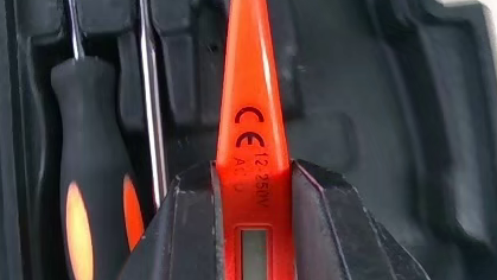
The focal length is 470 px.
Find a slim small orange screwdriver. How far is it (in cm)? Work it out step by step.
Pixel: (252, 157)
Opposite edges: (218, 146), (284, 144)
Apparent size = sqrt((284 - 218)**2 + (146 - 144)**2) = 66 px
True size ~ 1.4 cm
Depth = focal length * true size / apparent size = 470 * 1.4 / 66 = 10.0 cm
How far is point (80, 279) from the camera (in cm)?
12.7
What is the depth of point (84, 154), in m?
0.133
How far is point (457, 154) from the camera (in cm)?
13.0
